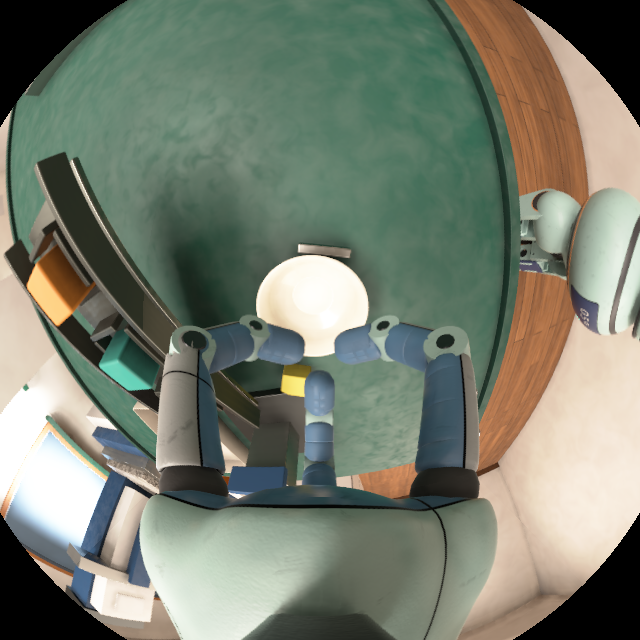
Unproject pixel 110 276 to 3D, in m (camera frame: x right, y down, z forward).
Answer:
(-0.153, -0.032, 0.111)

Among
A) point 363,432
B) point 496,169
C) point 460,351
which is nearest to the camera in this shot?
point 460,351

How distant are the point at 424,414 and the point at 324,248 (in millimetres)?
234

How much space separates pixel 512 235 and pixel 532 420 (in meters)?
3.557

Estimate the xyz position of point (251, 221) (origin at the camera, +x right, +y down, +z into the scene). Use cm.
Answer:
(-8.6, -12.3, 25.4)

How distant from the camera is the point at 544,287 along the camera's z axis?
109.7 centimetres

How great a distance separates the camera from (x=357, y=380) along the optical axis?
1.247ft

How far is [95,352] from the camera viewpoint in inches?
7.00

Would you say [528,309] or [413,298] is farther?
[528,309]

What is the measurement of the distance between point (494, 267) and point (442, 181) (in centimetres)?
16.1

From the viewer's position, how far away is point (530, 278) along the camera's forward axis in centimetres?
107.3

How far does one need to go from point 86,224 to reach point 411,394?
0.515m

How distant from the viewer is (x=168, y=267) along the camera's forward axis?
0.278 metres

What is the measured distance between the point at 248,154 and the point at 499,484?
5112 mm

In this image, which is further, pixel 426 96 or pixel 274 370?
pixel 274 370

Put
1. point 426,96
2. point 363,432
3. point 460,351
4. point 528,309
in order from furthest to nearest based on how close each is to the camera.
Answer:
point 528,309 > point 363,432 > point 426,96 > point 460,351

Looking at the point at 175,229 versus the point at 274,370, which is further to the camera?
the point at 274,370

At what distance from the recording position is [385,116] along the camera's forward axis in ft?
0.609

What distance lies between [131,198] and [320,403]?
38.1cm

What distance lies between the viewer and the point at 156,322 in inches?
6.17

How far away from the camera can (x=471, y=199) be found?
0.230 meters

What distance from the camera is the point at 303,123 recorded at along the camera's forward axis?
0.194 m

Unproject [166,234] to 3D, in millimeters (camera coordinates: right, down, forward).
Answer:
(-220, -122, 254)
